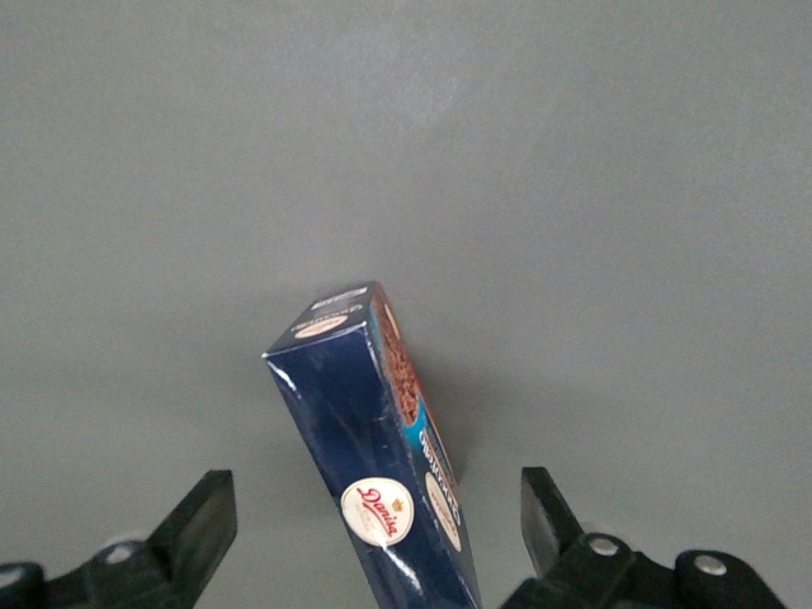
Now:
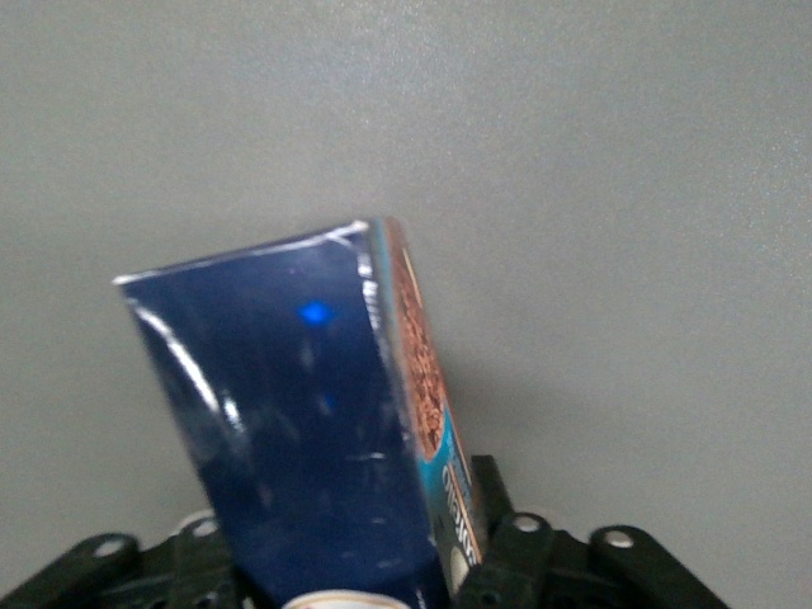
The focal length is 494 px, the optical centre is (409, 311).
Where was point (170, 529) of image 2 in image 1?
[251, 485]
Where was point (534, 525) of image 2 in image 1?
on the gripper
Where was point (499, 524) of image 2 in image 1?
on the gripper
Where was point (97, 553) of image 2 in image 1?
on the gripper
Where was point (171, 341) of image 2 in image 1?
[277, 370]
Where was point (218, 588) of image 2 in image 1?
on the gripper
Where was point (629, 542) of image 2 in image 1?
on the gripper
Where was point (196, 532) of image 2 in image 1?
on the gripper
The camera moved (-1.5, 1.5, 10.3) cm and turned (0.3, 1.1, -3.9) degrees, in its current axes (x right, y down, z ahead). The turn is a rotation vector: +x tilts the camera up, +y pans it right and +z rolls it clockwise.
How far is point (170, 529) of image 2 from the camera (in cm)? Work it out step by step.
In image 1: (251, 485)
Lens distortion: small
Corrected for the turn = (251, 485) rotated by (-0.3, -1.1, 3.9) degrees = (228, 477)
Disparity in x = 228 - 170 = 58 px
Pixels from centre = 228 - 409 = -181 px
Depth = (focal length * move right - pixels from centre * move ahead) / disparity = (494 * (-1.5) - (-181) * 10.3) / 58 = (-741 - (-1864.3)) / 58 = 1123.3 / 58 = 19.4 cm
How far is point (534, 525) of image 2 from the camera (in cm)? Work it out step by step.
In image 1: it moves with the camera, so can't triangulate
Depth by eye ~ 11.0 cm
